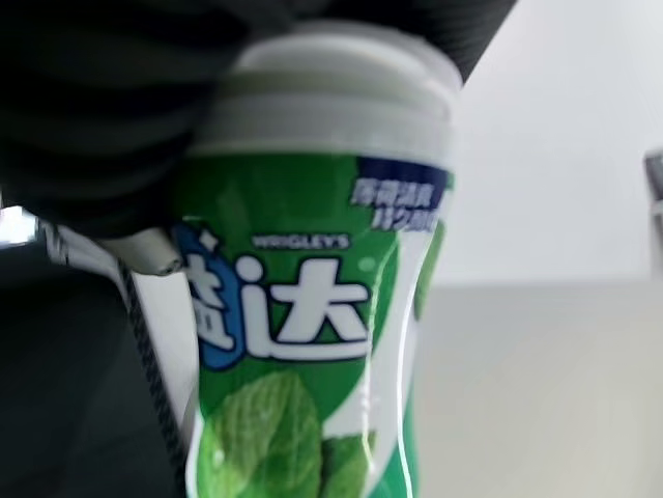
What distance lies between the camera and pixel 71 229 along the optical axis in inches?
2.70

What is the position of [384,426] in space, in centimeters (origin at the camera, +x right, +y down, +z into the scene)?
(1.3, 3.1, 6.2)

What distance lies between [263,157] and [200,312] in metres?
0.030

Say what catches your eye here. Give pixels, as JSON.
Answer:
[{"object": "bottle", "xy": [320, 301]}]

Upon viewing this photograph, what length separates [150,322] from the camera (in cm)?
21.4

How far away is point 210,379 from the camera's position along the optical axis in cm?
6.2

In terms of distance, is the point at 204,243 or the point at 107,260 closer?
the point at 204,243

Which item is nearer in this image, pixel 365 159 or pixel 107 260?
pixel 365 159

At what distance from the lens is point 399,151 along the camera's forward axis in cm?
5.3

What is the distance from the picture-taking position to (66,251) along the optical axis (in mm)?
226

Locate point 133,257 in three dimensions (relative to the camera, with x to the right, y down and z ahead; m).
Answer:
(-0.044, -0.002, 0.079)

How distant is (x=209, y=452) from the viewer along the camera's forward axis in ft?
0.203

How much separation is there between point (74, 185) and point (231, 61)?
34 mm

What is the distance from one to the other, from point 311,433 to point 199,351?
2.6 cm

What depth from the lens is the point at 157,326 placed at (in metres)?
0.213

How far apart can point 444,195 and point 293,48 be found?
1.44 inches

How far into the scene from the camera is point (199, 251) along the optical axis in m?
0.058
